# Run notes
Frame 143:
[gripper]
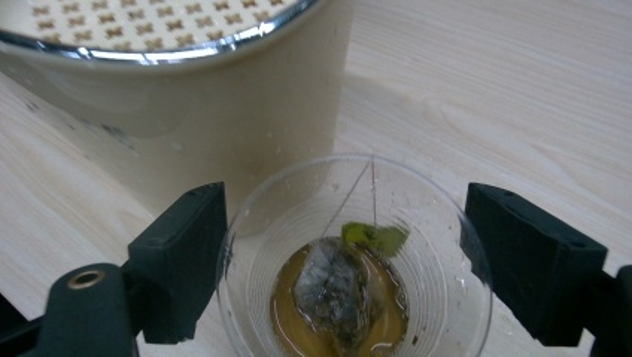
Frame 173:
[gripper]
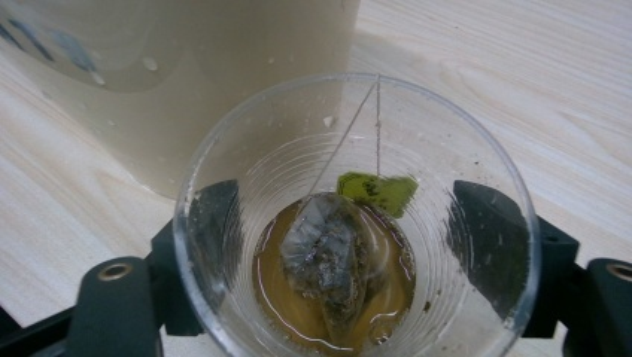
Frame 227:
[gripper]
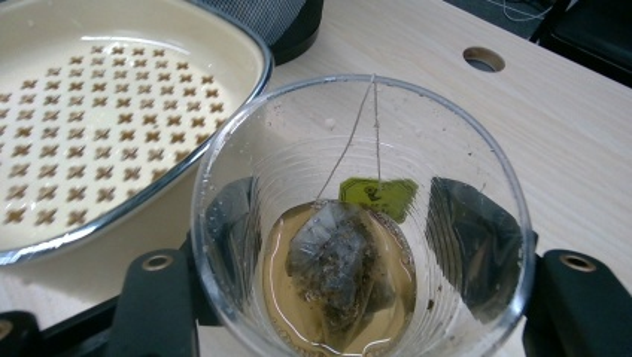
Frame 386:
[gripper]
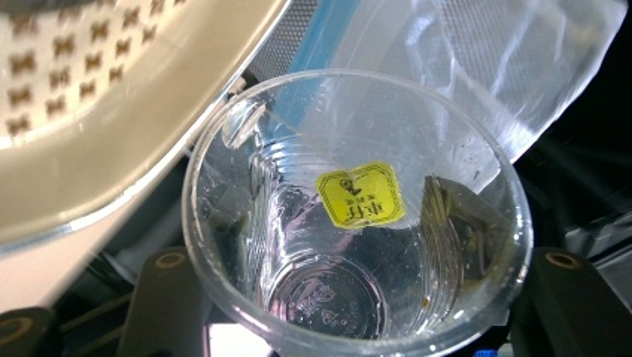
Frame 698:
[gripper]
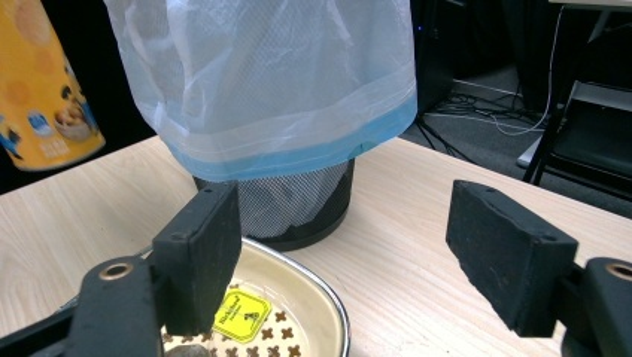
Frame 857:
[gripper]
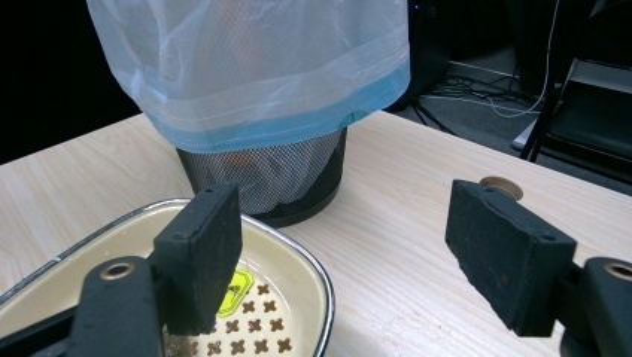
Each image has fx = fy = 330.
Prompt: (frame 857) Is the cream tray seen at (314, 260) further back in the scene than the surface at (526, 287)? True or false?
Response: true

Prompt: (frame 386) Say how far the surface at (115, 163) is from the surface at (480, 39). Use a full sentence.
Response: Taking depth into account, the surface at (115, 163) and the surface at (480, 39) are 19.7 cm apart.

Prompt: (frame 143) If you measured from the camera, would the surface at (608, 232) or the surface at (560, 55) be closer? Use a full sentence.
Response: The surface at (608, 232) and the surface at (560, 55) differ in depth, and the closer of them is the surface at (608, 232).

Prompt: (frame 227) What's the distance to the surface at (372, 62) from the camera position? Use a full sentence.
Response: Looking through the camera, the surface at (372, 62) is about 35.8 cm away.

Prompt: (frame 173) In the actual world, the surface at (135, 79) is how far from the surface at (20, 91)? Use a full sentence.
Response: As the crow flies, the surface at (135, 79) to the surface at (20, 91) is 17.0 cm.

